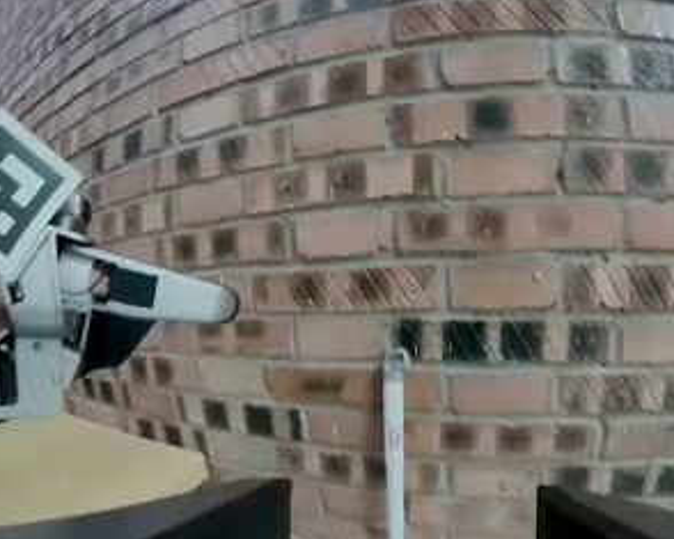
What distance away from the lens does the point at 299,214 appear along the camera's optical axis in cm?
41.7

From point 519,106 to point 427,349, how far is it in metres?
0.277

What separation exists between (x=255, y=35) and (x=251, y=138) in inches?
5.78

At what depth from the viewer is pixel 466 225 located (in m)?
0.339

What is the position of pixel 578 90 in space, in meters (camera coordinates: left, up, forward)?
(-0.235, 0.193, 0.286)

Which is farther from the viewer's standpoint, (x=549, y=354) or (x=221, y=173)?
(x=221, y=173)

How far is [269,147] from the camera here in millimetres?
428

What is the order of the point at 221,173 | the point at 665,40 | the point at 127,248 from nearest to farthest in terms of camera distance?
the point at 665,40
the point at 221,173
the point at 127,248

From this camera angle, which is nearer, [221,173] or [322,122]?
[322,122]

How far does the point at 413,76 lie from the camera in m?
0.355

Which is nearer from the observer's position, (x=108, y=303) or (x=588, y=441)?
(x=108, y=303)

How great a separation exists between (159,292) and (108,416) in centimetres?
61.8

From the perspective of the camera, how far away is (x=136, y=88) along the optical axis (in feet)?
1.744

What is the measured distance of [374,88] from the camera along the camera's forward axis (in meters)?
0.372

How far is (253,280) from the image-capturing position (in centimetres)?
44.7

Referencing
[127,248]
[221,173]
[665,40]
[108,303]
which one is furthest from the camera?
[127,248]

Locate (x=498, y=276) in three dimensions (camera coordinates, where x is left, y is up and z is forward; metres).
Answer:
(-0.163, -0.004, 0.328)

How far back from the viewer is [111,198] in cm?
56.1

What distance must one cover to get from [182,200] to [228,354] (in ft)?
0.734

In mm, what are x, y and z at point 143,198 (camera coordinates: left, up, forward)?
(301, 113, 526)

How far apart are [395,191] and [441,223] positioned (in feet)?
0.198

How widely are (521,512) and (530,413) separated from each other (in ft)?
0.463

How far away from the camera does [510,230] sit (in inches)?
12.65
